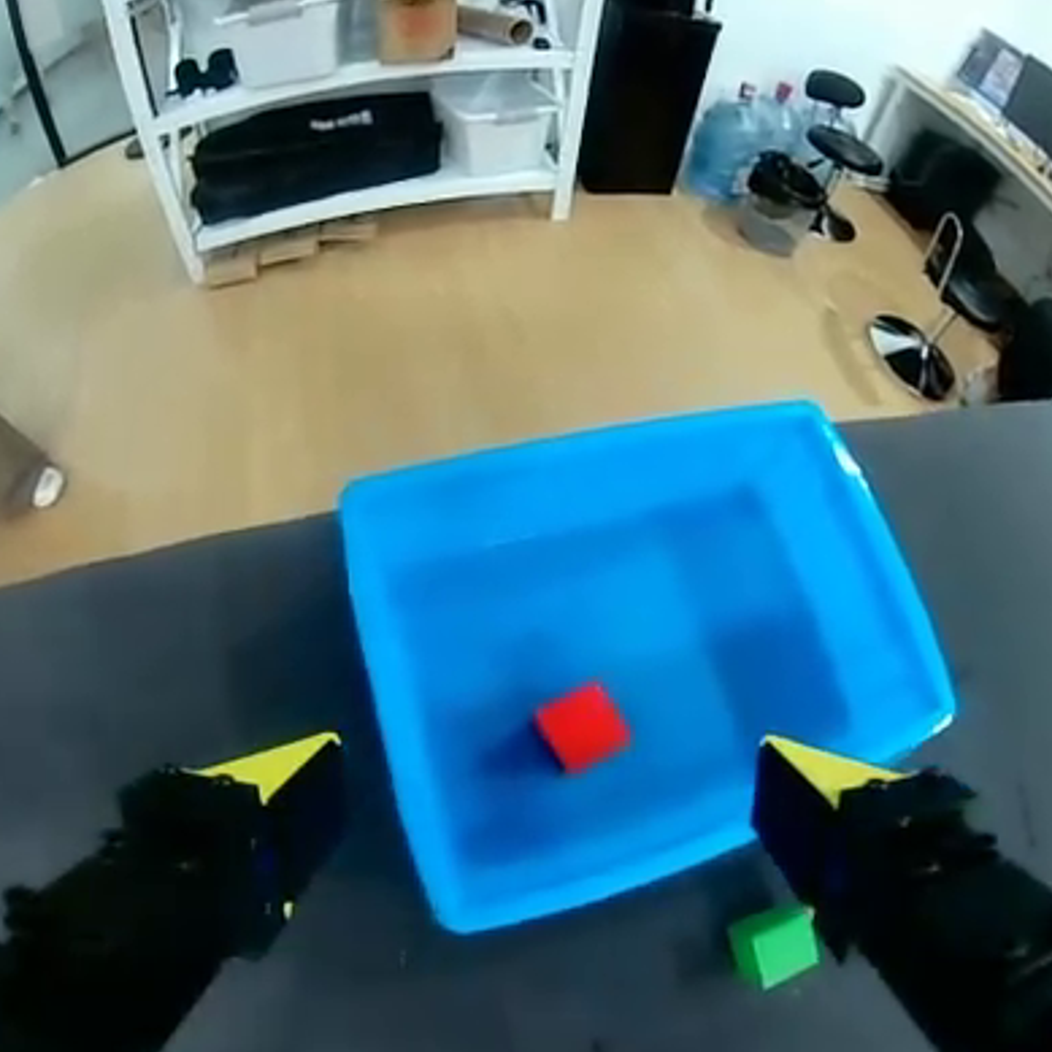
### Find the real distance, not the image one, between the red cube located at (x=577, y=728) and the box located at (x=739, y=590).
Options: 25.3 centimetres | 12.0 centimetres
12.0 centimetres

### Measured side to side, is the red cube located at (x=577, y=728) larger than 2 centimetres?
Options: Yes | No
Yes

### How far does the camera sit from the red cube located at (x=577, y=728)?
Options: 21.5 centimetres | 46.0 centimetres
21.5 centimetres

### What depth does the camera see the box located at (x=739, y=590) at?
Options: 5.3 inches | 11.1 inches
11.1 inches

